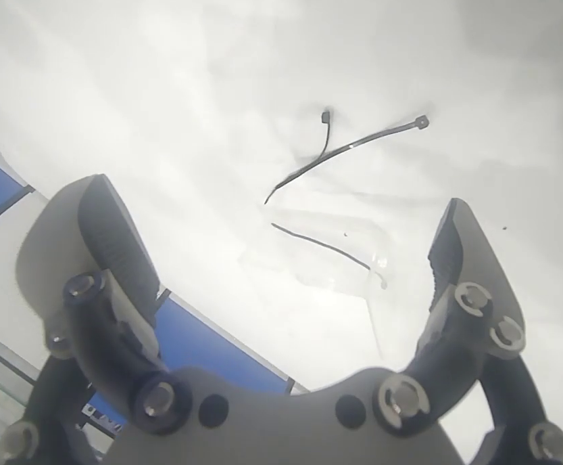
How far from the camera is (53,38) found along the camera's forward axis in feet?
0.70

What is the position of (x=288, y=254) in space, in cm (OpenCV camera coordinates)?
(0.7, 1.7, 30.7)

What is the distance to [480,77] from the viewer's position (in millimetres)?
104

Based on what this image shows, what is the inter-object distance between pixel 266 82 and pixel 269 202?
4.34 inches

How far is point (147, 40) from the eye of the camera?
0.560ft

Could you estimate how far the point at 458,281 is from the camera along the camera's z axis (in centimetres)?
8.9

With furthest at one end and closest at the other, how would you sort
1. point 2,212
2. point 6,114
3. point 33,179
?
point 2,212 > point 33,179 > point 6,114

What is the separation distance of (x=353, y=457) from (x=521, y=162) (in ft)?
0.42

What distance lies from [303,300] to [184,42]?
0.30m

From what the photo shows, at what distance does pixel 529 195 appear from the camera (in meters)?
0.13

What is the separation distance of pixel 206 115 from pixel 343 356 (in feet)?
1.27

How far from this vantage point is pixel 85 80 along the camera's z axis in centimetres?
23.7

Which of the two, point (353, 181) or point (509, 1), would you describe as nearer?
point (509, 1)

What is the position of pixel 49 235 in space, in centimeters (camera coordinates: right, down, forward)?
(-6.4, 0.0, 8.6)

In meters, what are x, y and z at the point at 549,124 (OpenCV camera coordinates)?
(0.100, -0.041, 0.106)

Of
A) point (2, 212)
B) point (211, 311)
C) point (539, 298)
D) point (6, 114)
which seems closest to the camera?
point (539, 298)

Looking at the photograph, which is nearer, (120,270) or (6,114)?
(120,270)

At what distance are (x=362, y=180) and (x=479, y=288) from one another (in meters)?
0.10

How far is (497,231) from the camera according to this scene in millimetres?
157

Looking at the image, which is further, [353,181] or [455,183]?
[353,181]

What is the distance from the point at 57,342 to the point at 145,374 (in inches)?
0.98

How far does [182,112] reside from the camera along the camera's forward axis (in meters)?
0.21

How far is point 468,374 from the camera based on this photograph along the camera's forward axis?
71 mm
